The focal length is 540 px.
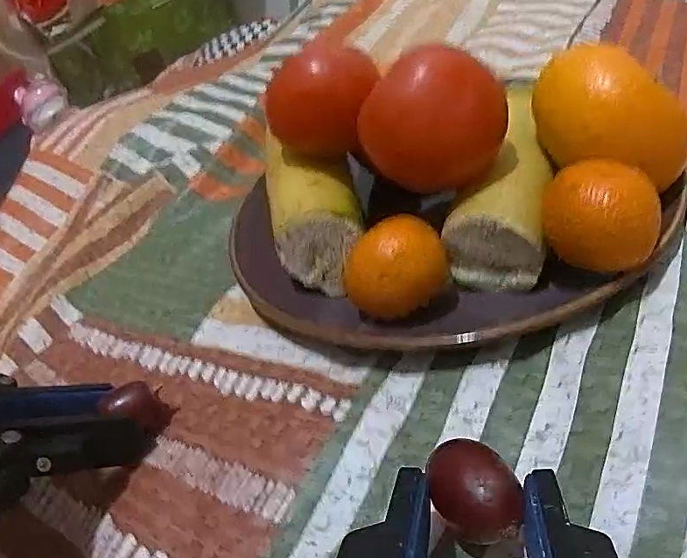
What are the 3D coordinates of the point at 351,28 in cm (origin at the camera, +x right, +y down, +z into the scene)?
(-0.3, -20.0, 40.2)

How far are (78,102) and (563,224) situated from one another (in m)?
1.735

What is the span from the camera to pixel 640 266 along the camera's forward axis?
0.498ft

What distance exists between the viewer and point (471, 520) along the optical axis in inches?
4.23

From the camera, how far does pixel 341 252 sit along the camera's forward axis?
192 millimetres

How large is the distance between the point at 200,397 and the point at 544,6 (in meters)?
0.368

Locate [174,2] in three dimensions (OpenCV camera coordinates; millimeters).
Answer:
(-528, -803, 1379)

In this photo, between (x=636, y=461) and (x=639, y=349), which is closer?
(x=636, y=461)

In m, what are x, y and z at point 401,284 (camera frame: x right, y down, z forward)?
(0.018, 0.002, 0.165)

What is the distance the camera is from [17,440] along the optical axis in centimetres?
13.7

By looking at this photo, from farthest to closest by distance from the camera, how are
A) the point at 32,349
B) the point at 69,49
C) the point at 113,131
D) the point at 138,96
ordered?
the point at 69,49
the point at 138,96
the point at 113,131
the point at 32,349

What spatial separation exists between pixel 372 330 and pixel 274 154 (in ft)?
0.315

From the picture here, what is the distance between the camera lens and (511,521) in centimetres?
10.6

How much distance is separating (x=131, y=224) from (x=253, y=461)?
0.207 m

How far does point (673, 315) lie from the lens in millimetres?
146

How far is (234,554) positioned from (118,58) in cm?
151.5

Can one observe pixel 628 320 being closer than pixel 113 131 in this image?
Yes

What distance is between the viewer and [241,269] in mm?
214

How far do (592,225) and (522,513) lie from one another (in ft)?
0.276

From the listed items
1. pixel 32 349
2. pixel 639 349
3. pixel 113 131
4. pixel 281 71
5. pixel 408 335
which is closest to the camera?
pixel 639 349

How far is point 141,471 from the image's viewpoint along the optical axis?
171 mm

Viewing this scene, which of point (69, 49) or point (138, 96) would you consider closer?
point (138, 96)

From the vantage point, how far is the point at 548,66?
17.6 centimetres
